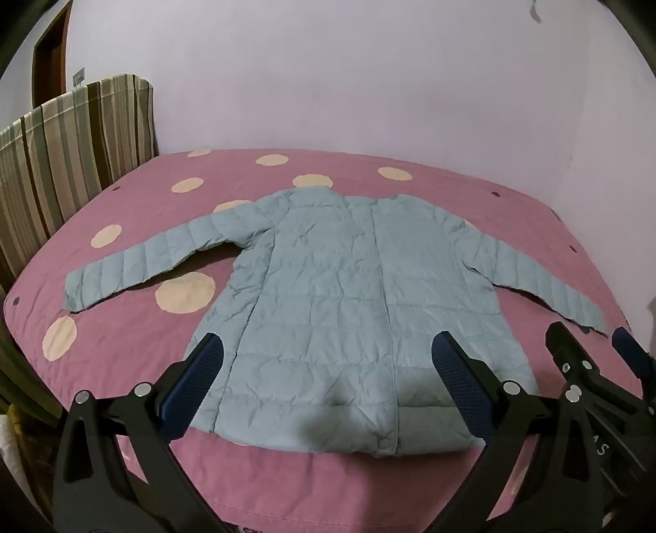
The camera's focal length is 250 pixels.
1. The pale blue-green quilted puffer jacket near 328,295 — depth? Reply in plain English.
The pale blue-green quilted puffer jacket near 328,295 lies at roughly 34.6 cm from the camera.
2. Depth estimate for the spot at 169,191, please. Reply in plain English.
The depth at the spot at 169,191 is 62.2 cm.
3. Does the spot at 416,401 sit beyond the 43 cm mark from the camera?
no
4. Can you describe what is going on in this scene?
A pale blue-green quilted jacket is laid out on a pink surface with cream spots, with its sleeves stretched out to either side. Black gripper jaws with dark blue pads reach in from the bottom corners. Behind it are pale walls, and striped fabric covers something on the left.
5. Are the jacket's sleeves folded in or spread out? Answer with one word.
Spread
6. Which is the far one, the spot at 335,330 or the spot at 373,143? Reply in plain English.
Between the spot at 335,330 and the spot at 373,143, the object deeper in the scene is the spot at 373,143.
